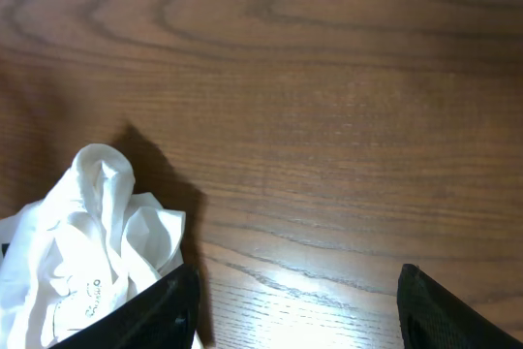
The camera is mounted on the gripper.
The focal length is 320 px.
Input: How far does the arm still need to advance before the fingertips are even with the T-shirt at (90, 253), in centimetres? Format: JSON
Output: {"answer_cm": 13.2}
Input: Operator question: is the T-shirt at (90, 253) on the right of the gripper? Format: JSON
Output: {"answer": false}
